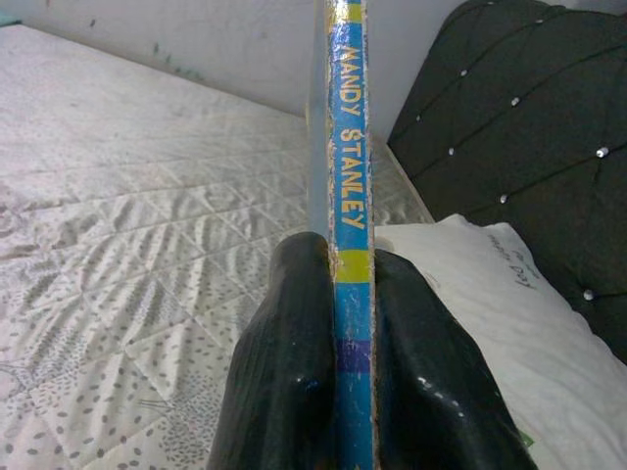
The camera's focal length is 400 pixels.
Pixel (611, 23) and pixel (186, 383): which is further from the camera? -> pixel (611, 23)
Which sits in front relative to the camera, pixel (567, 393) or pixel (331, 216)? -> pixel (331, 216)
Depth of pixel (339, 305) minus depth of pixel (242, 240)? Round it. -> about -67 cm
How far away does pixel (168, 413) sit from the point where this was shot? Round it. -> about 44 cm
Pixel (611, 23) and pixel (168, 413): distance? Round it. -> about 101 cm
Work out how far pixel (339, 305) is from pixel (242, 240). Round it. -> about 68 cm
